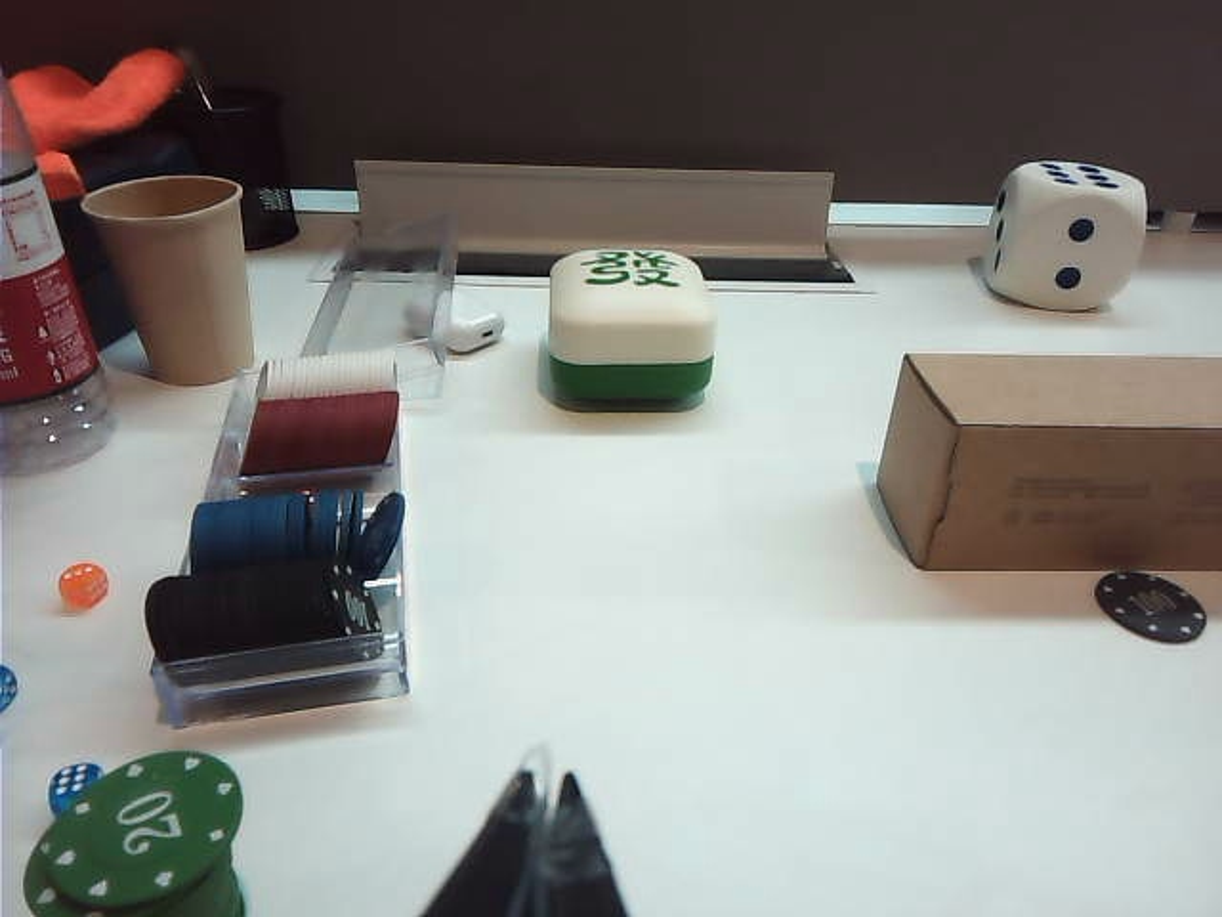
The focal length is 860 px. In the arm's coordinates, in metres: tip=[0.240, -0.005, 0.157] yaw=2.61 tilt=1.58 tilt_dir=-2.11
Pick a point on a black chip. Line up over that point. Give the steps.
Black chip: at (1142, 602)
Going straight down, the gripper lands: below the picture
Gap right in the picture ≈ 0.207 m
Gap up in the picture ≈ 0.208 m
Picture right, in the arm's axes = (cos(yaw), sin(yaw)) = (cos(2.61), sin(2.61)) = (-0.862, 0.507)
Picture up, in the arm's axes = (-sin(yaw), cos(yaw)) = (-0.507, -0.862)
Move = gap right × picture right + gap up × picture up = 0.207 × (-0.862, 0.507) + 0.208 × (-0.507, -0.862) = (-0.284, -0.074) m
New position = tip + move = (0.240, -0.005) + (-0.284, -0.074) = (-0.044, -0.079) m
Distance to move = √((-0.284)² + (-0.074)²) = 0.293 m
Lined up before moving (within 0.02 m)? 0.293 ≥ 0.02, so no
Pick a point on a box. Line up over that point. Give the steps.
Box: at (1024, 463)
Going straight down, the gripper lands: below the picture
Gap right in the picture ≈ 0.157 m
Gap up in the picture ≈ 0.224 m
Picture right, in the arm's axes = (cos(yaw), sin(yaw)) = (cos(2.61), sin(2.61)) = (-0.862, 0.507)
Picture up, in the arm's axes = (-sin(yaw), cos(yaw)) = (-0.507, -0.862)
Move = gap right × picture right + gap up × picture up = 0.157 × (-0.862, 0.507) + 0.224 × (-0.507, -0.862) = (-0.249, -0.113) m
New position = tip + move = (0.240, -0.005) + (-0.249, -0.113) = (-0.009, -0.118) m
Distance to move = √((-0.249)² + (-0.113)²) = 0.273 m
Lined up before moving (within 0.02 m)? 0.273 ≥ 0.02, so no
